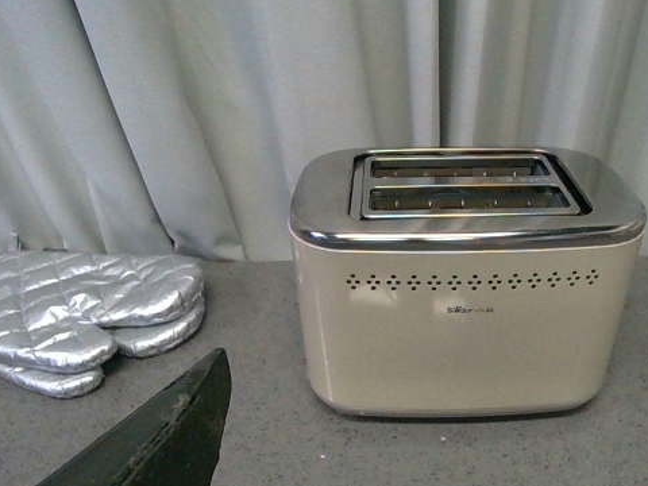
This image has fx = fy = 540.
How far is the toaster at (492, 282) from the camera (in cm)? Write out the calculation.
Actual size ≈ 23.0 cm
Edges: (297, 282), (628, 282)
Size in the image = 628 - 297 = 331 px
Distance = focal length × actual size / size in the image = 540 × 23.0 / 331 = 37.5 cm
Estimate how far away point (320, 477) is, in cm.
39.3
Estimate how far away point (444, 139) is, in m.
0.595
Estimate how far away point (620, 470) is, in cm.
39.8
